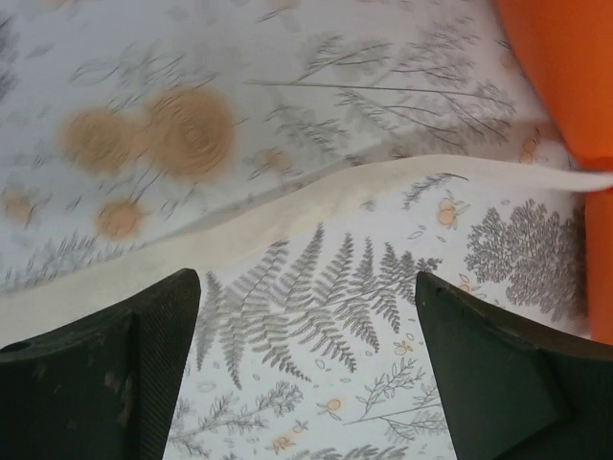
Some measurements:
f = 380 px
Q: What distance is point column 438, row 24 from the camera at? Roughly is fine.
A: Around 0.20 m
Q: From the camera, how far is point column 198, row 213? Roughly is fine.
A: Around 0.20 m
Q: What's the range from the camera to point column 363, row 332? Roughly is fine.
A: Around 0.24 m
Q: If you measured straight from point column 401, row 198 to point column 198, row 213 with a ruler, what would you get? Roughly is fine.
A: Around 0.11 m
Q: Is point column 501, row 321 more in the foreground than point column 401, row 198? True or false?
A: True
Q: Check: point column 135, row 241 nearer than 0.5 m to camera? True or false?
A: True
